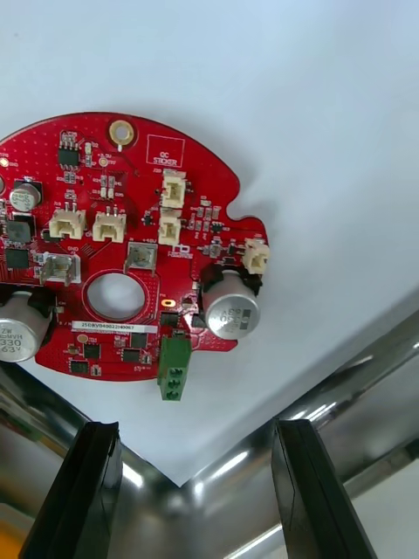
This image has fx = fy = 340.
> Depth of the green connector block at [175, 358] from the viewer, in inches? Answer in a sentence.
The estimated depth of the green connector block at [175, 358] from the camera is 4.4 inches.
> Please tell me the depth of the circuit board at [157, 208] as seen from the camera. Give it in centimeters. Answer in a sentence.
The circuit board at [157, 208] appears at a camera distance of 9.6 centimeters.
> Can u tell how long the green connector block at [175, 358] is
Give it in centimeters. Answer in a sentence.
Taking its longest dimension, the green connector block at [175, 358] measures about 2.1 centimeters.
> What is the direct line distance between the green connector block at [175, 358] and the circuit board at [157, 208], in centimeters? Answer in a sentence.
The direct distance between the green connector block at [175, 358] and the circuit board at [157, 208] works out to 4.9 centimeters.
